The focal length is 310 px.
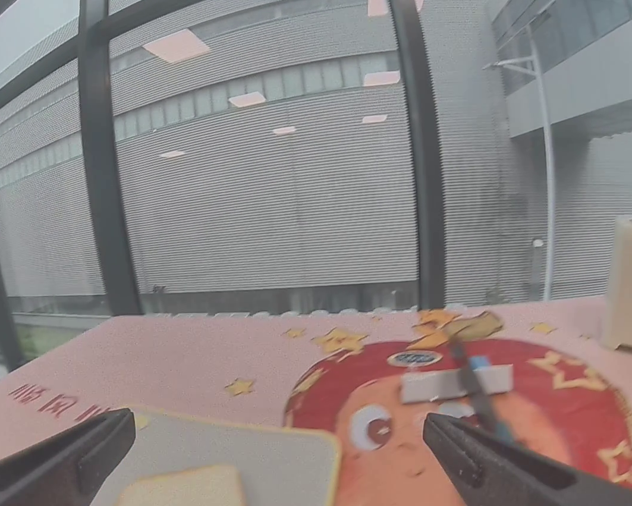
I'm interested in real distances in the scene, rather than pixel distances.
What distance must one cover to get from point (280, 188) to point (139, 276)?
0.886m

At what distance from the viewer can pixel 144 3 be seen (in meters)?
1.128

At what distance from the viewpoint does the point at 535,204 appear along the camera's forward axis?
110.9cm

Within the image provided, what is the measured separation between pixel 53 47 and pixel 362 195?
6.557ft

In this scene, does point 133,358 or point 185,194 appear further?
point 185,194

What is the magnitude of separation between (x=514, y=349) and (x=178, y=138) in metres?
1.460

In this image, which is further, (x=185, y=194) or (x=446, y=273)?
(x=185, y=194)

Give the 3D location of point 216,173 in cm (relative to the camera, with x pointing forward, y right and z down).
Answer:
(131.1, -43.5, -35.5)

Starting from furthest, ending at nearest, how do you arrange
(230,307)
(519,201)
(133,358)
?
(230,307) → (519,201) → (133,358)

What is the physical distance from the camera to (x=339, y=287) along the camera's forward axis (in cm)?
131.4

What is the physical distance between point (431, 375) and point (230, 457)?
0.212 metres

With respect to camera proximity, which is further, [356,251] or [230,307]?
[230,307]

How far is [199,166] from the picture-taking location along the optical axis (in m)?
1.316

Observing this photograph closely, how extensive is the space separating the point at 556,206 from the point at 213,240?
1.485 meters

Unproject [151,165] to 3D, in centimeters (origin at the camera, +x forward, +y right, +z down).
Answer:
(134.7, -78.9, -43.6)

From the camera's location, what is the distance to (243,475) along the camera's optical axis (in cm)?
21.4

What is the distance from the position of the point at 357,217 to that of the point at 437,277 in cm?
39.0

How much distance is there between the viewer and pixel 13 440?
21.4 centimetres

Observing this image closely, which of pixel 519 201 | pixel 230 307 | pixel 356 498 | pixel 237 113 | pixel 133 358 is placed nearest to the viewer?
pixel 356 498

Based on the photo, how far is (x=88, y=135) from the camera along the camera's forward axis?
3.967ft

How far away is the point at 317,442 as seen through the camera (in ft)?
0.829

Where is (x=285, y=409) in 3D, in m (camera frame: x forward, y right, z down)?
(0.305, -0.030, 0.166)

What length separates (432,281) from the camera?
1121 millimetres
